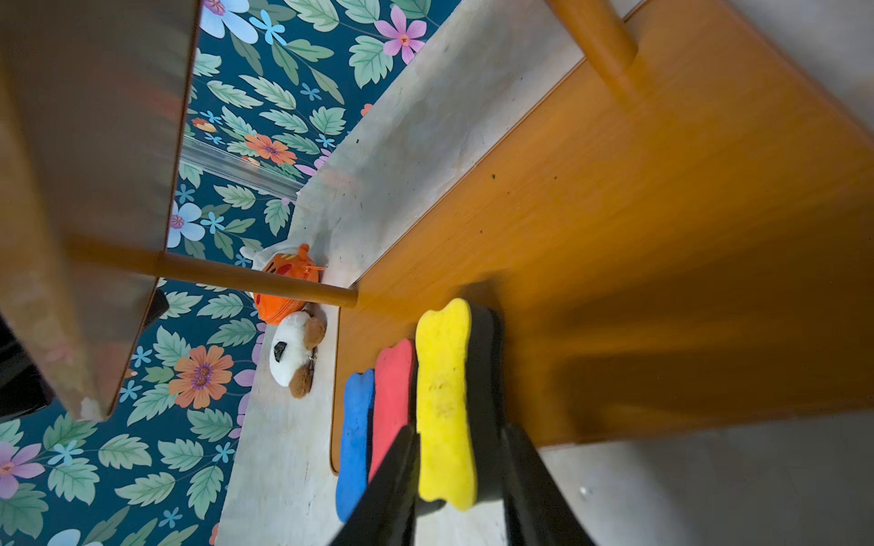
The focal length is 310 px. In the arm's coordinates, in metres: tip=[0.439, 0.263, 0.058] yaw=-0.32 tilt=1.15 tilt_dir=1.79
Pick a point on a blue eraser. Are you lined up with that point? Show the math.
Blue eraser: at (359, 385)
Going straight down, the gripper lands at: (497, 438)
Gap right in the image ~ -0.099 m
Gap up in the image ~ 0.022 m
Image right, in the arm's axes = (cos(yaw), sin(yaw)) = (cos(-0.32), sin(-0.32)) = (0.949, -0.315)
Image up, in the arm's axes = (-sin(yaw), cos(yaw)) = (0.315, 0.949)
Move = gap right * image right + gap up * image up = -0.099 * (0.949, -0.315) + 0.022 * (0.315, 0.949) = (-0.087, 0.052) m
Target = tip + move = (0.439, 0.263) + (-0.087, 0.052) = (0.352, 0.315) m
Distance to move = sqrt((-0.087)**2 + 0.052**2) = 0.101 m
Lined up (within 0.02 m)? 0.101 >= 0.02, so no
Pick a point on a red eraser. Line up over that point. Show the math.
Red eraser: at (396, 357)
Going straight down, the gripper lands at: (497, 438)
Gap right in the image ~ -0.059 m
Gap up in the image ~ 0.032 m
Image right, in the arm's axes = (cos(yaw), sin(yaw)) = (cos(-0.32), sin(-0.32)) = (0.949, -0.315)
Image up, in the arm's axes = (-sin(yaw), cos(yaw)) = (0.315, 0.949)
Move = gap right * image right + gap up * image up = -0.059 * (0.949, -0.315) + 0.032 * (0.315, 0.949) = (-0.046, 0.049) m
Target = tip + move = (0.439, 0.263) + (-0.046, 0.049) = (0.393, 0.312) m
Distance to move = sqrt((-0.046)**2 + 0.049**2) = 0.067 m
Lined up already (within 0.02 m)? 0.067 >= 0.02, so no
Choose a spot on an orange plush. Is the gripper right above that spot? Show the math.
Orange plush: at (296, 266)
Going straight down, the gripper lands at: (497, 438)
Gap right in the image ~ -0.294 m
Gap up in the image ~ 0.159 m
Image right, in the arm's axes = (cos(yaw), sin(yaw)) = (cos(-0.32), sin(-0.32)) = (0.949, -0.315)
Image up, in the arm's axes = (-sin(yaw), cos(yaw)) = (0.315, 0.949)
Move = gap right * image right + gap up * image up = -0.294 * (0.949, -0.315) + 0.159 * (0.315, 0.949) = (-0.229, 0.244) m
Target = tip + move = (0.439, 0.263) + (-0.229, 0.244) = (0.210, 0.507) m
Distance to move = sqrt((-0.229)**2 + 0.244**2) = 0.335 m
Lined up (within 0.02 m)? 0.335 >= 0.02, so no
